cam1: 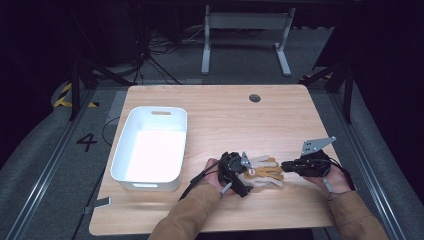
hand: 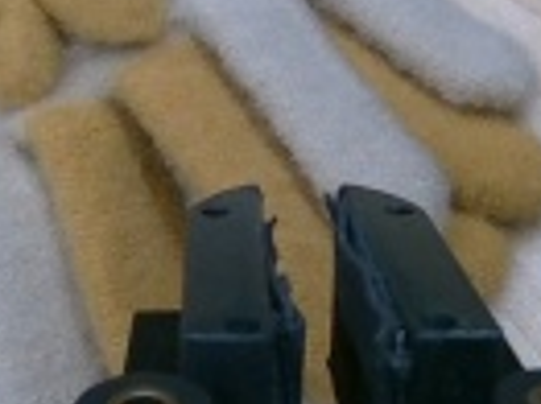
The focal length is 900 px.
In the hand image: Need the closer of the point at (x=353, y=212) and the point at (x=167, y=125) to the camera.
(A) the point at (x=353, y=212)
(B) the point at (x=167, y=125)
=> (A) the point at (x=353, y=212)
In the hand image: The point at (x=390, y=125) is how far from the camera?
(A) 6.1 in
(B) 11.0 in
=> (A) 6.1 in
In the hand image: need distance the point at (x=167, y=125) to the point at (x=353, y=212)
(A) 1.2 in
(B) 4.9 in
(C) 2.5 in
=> (C) 2.5 in
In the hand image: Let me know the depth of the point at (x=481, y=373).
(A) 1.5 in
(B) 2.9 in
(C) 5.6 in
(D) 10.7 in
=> (B) 2.9 in
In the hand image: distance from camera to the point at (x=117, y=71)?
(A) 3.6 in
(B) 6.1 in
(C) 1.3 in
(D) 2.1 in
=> (B) 6.1 in
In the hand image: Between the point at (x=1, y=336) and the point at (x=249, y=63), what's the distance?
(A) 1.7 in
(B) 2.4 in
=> (B) 2.4 in
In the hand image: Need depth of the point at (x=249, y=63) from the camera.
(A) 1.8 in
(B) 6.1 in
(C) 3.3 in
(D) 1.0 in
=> (B) 6.1 in
